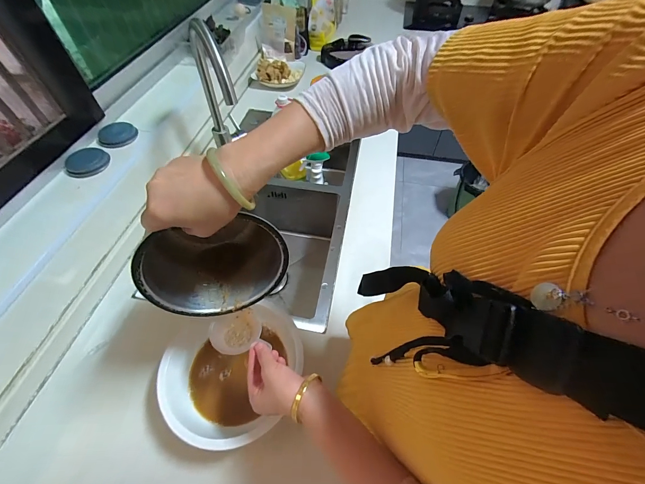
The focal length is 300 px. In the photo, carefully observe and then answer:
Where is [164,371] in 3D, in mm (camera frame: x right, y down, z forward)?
(-250, 204, 468)

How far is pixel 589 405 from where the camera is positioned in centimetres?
13.4

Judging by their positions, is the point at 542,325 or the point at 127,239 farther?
the point at 127,239

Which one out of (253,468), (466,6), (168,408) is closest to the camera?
(168,408)

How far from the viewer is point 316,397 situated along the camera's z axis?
34.2 cm

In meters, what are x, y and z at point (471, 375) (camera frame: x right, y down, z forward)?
(0.094, 0.085, 0.188)

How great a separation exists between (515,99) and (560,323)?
0.161m

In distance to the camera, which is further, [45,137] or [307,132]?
[45,137]

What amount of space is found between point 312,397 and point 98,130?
76.9 cm

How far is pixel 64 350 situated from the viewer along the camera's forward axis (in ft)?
1.816

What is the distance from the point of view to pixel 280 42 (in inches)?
46.28

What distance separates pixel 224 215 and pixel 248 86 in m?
1.044

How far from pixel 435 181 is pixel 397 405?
70.29 inches

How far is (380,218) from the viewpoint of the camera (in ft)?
2.418

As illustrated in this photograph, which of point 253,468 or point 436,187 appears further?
point 436,187

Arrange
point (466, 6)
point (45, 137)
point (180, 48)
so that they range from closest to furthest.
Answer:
point (45, 137), point (180, 48), point (466, 6)

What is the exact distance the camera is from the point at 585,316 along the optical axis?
146mm

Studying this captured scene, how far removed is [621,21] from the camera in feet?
0.552

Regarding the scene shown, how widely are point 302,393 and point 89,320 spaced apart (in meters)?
0.509

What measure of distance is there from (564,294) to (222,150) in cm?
27.0

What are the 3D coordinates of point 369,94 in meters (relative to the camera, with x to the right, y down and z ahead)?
(0.043, -0.137, 0.274)

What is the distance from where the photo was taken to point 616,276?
0.141 m

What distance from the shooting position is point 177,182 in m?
0.264
